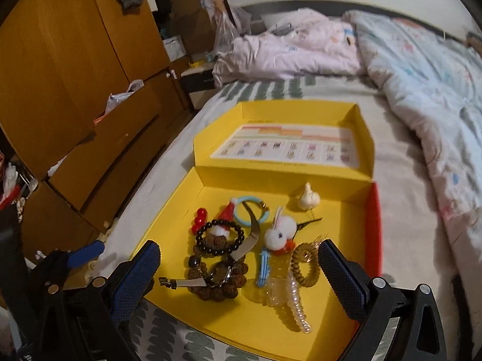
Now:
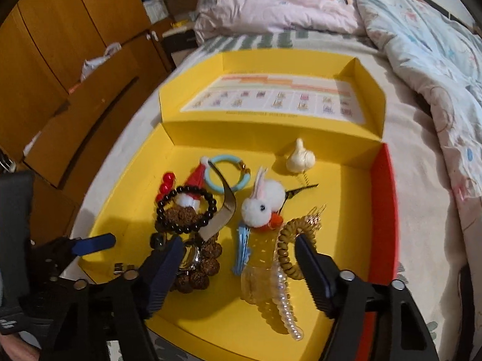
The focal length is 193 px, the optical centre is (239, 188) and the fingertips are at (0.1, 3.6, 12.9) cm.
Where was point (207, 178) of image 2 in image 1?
[235, 214]
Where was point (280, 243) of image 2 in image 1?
[293, 263]
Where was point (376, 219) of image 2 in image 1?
[368, 243]
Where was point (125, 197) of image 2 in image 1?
[164, 228]
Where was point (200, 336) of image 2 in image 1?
[229, 334]
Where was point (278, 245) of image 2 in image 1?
[291, 265]
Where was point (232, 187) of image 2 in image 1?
[257, 221]
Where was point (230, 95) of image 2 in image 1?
[252, 145]
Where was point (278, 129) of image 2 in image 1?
[291, 176]
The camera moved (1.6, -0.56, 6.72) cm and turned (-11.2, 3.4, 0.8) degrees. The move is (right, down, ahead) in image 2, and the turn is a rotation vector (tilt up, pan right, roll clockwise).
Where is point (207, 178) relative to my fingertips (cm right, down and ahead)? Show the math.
Same point in image 1: (235, 214)
Lens distortion: small
Corrected for the turn = (235, 214) rotated by (11.2, -3.4, -0.8) degrees = (224, 176)
Parallax in x = 224 - 207 = 17 px
Pixels from centre = 224 - 239 = -15 px
Depth = (focal length · move right - pixels from centre · move ahead) / parallax = (193 · 1.6 - (-15) · 6.72) / 17 = (308.8 - (-100.8)) / 17 = 409.6 / 17 = 24.1 cm
Right of the camera = (x - centre x) · depth / focal length = (207 - 239) · 24.1 / 193 = -4.0 cm
Down from the camera = (y - centre y) · depth / focal length = (178 - 188) · 24.1 / 193 = -1.2 cm
Offset = (right, down, depth) - fingertips = (-4.0, -1.2, 24.1) - (0.1, 3.6, 12.9) = (-4.1, -4.8, 11.2) cm
Is that point where the fingertips would close? no
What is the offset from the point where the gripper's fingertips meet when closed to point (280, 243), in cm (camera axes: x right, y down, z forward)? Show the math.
Same point in image 1: (293, 263)
Lens distortion: too large to triangulate
Depth by eye ≈ 15.1 cm
Right of the camera ≈ 3.4 cm
Down from the camera ≈ 4.5 cm
Offset = (right, down, depth) - fingertips = (3.4, 4.5, 15.1) - (0.1, 3.6, 12.9) = (3.3, 0.9, 2.2) cm
Is that point where the fingertips would close? no
